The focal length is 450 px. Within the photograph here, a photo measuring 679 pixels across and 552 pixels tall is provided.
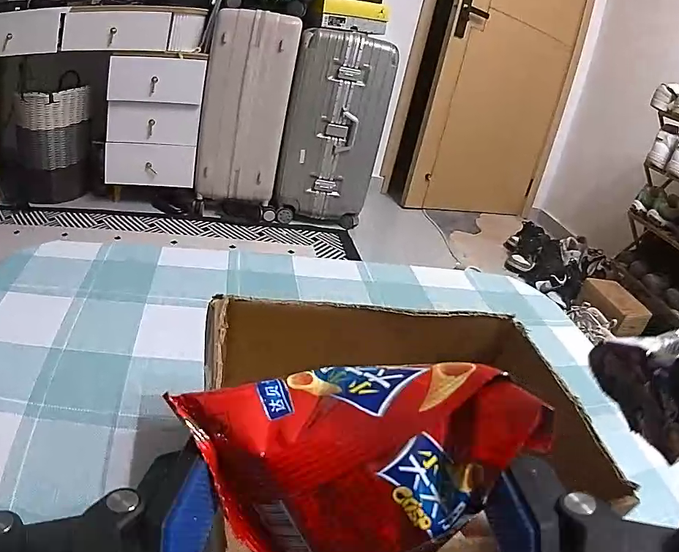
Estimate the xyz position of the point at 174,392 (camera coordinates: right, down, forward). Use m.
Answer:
(-0.162, 0.112, 0.410)

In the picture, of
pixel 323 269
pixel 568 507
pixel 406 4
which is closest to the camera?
pixel 568 507

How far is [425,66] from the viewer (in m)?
2.439

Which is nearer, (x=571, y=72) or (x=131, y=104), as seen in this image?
(x=131, y=104)

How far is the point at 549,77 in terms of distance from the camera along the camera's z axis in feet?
8.384

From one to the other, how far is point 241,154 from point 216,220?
33.3cm

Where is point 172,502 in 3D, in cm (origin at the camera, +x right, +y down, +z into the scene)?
(-3.4, 4.5, 7.7)

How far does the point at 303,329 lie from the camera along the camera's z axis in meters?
0.365

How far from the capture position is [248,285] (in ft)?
1.986

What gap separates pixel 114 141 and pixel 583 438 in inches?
84.83

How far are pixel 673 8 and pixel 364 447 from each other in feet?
10.438

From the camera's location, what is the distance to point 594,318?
1762mm

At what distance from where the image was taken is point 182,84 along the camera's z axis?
1830 mm

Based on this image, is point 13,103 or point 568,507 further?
point 13,103

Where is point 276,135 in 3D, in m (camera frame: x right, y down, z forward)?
(-0.298, -0.663, 2.037)

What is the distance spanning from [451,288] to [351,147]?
60.91 inches

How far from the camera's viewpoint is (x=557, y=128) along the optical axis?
278.3 centimetres

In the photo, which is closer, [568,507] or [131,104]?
[568,507]

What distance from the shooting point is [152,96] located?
1.817 meters

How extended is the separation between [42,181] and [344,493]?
92.10 inches

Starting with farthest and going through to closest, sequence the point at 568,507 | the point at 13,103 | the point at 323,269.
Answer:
the point at 13,103 → the point at 323,269 → the point at 568,507

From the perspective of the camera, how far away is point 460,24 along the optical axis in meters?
2.245

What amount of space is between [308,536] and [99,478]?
0.296 metres
